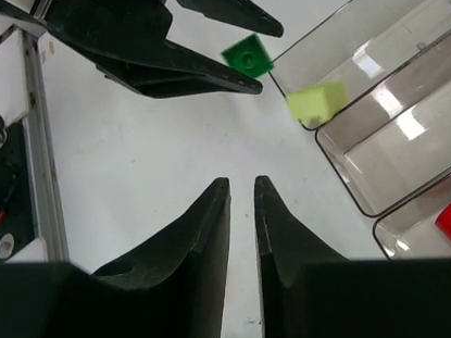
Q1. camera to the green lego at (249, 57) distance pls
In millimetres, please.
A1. 266 mm

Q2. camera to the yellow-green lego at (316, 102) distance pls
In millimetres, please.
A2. 295 mm

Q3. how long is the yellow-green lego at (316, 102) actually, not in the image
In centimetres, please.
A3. 4.4 cm

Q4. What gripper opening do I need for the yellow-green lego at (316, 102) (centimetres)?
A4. 2.5 cm

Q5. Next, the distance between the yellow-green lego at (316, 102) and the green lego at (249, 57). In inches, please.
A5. 2.4 in

